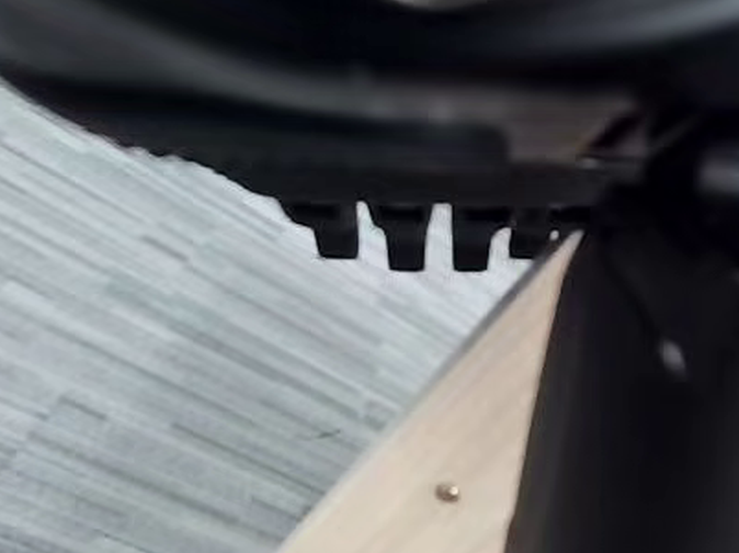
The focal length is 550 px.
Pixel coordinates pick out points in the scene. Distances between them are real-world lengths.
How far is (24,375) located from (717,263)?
0.968 metres

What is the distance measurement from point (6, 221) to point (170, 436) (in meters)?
0.485

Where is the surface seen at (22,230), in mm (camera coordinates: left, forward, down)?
(587, 1050, -76)

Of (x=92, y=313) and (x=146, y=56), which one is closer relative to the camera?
(x=146, y=56)

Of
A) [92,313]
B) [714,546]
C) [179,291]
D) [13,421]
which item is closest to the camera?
[714,546]

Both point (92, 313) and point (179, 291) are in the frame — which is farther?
point (179, 291)

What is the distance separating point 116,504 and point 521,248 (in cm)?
82.3

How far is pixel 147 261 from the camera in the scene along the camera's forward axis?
1.152 m

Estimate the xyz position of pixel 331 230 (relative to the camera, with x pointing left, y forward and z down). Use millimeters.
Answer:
(7, 111, -9)

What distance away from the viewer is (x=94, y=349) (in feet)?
3.089

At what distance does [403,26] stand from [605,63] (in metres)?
0.017

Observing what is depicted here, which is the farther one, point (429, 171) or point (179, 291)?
point (179, 291)

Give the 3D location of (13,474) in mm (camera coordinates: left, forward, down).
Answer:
(437, 750, 250)

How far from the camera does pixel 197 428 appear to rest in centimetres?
92.6

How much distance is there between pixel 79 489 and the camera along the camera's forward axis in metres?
0.775

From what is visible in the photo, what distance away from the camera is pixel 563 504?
0.183 feet

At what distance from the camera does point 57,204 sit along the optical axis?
3.750ft

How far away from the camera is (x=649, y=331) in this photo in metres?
0.048

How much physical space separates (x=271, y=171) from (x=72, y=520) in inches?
32.56

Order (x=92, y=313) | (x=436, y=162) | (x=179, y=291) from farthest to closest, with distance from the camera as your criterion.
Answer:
(x=179, y=291)
(x=92, y=313)
(x=436, y=162)

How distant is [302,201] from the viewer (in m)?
0.085

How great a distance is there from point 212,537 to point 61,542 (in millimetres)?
180

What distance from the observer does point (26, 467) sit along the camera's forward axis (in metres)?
0.765
